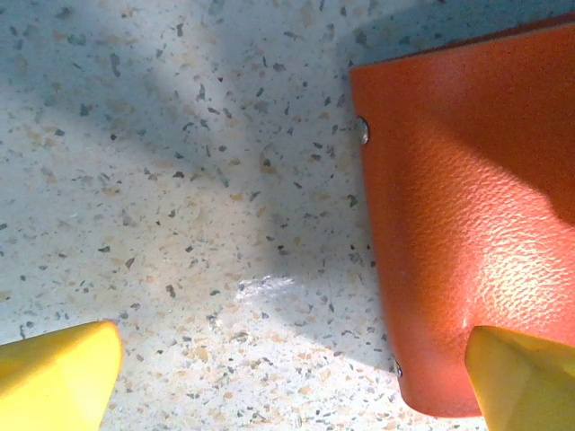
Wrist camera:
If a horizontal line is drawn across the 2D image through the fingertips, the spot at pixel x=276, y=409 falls below it.
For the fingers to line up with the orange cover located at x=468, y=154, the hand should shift 3.8 cm to the right.
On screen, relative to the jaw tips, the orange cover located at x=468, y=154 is higher.
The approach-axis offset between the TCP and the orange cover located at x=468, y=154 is 0.7 cm.
